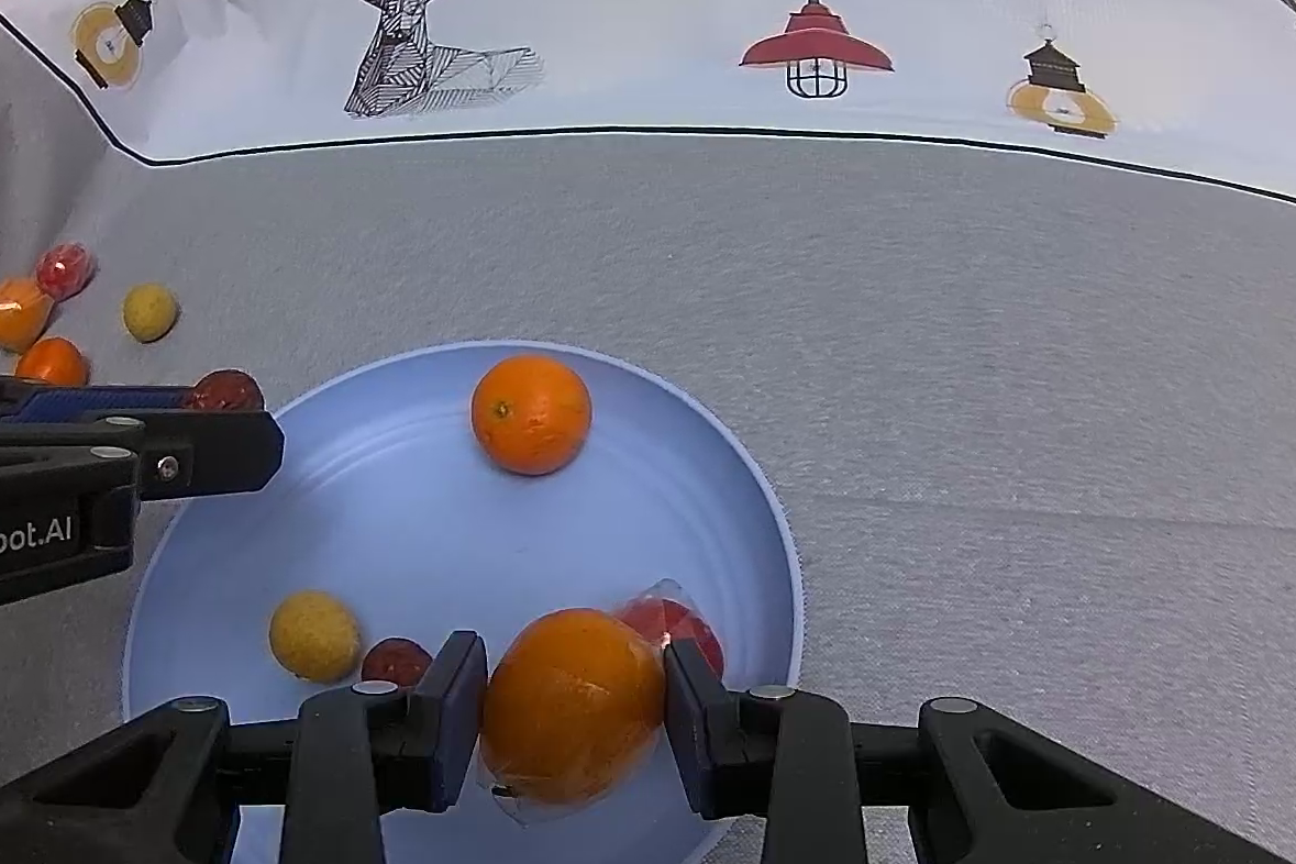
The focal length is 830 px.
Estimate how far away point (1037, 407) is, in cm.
25.6
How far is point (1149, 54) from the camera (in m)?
0.345
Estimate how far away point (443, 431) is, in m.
0.283
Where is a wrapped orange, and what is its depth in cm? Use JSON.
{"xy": [573, 708], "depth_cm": 13.0}
